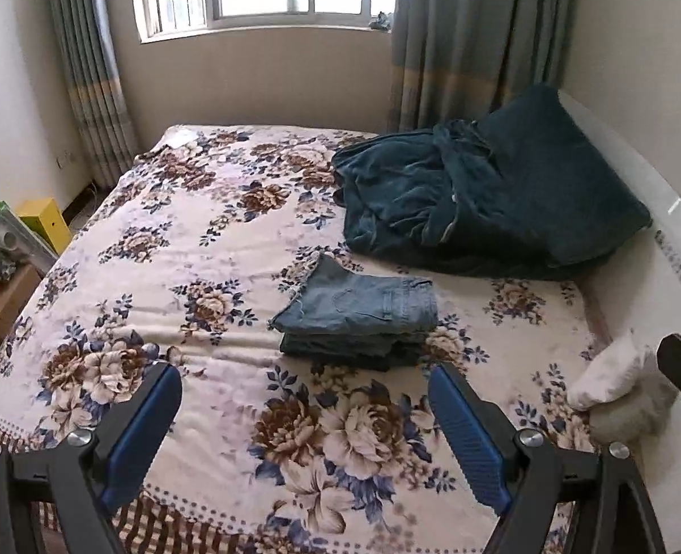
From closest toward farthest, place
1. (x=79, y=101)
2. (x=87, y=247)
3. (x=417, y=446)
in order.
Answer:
(x=417, y=446) < (x=87, y=247) < (x=79, y=101)

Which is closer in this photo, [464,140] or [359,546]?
[359,546]

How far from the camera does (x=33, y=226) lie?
119.4cm

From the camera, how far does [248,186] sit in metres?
1.144

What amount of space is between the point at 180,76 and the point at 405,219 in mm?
1466

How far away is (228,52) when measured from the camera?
4.599ft

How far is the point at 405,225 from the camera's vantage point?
93.4 cm

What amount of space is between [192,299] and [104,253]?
0.387 metres

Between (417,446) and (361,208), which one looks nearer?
(417,446)

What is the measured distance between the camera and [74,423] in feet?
1.736

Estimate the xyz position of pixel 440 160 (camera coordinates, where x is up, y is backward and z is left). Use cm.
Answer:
(37.0, -105.1, -32.9)

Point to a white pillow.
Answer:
[612, 377]

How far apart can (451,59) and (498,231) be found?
94.1 centimetres

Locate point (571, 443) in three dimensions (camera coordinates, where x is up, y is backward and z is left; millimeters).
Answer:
(-381, -609, -549)

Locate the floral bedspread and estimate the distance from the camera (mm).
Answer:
(210, 246), 928 mm

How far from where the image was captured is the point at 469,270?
927 millimetres

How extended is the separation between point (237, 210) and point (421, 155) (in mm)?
624

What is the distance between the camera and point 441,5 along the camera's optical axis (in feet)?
3.581

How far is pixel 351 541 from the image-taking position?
474 mm
